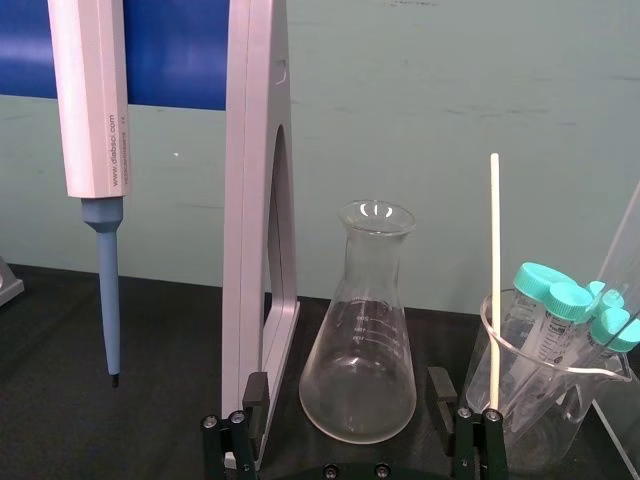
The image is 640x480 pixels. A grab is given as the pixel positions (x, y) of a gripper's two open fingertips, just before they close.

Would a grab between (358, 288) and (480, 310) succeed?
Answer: No

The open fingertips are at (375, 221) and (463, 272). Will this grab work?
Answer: No

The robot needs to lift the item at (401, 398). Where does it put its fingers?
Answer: [[315, 266], [426, 280]]

